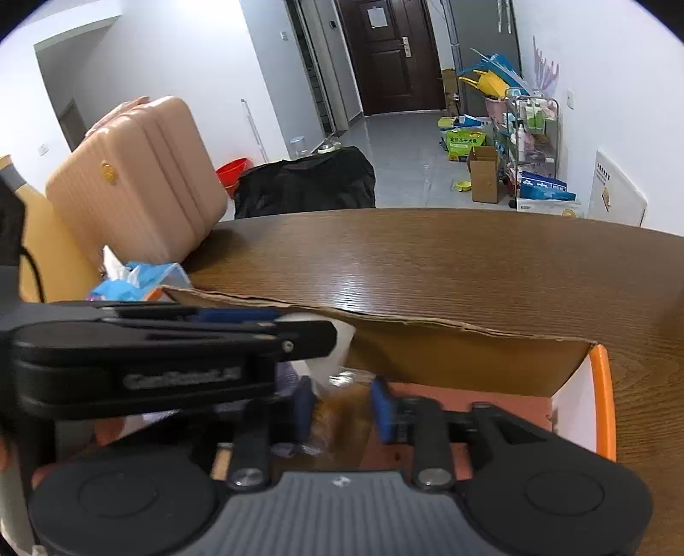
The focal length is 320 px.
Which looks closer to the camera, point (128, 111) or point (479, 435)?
point (479, 435)

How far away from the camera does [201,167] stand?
38.5 cm

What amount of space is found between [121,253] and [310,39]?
3621mm

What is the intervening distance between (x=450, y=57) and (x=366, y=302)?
172.32 inches

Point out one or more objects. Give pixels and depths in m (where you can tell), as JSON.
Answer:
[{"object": "suitcase", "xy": [137, 180], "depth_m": 0.299}, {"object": "blue tissue pack", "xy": [141, 278], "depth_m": 0.286}, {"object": "blurred brownish packet", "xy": [342, 415]}]

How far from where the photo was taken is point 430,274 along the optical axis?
28.6 cm

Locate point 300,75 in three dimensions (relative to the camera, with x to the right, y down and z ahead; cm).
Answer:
(-41.5, -226.3, 246.2)

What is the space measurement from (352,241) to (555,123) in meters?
1.63

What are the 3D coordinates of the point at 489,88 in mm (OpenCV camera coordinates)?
(1029, -1554, 1663)

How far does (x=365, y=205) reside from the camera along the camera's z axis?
0.96 m

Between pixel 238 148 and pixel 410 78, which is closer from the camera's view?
pixel 238 148

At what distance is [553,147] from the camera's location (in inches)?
50.40

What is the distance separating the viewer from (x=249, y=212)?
1.05 meters

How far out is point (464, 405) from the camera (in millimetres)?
159

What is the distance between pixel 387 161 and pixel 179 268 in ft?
8.44

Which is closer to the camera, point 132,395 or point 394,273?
point 132,395

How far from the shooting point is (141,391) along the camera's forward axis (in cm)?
6.9

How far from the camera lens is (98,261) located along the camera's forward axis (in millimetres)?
391
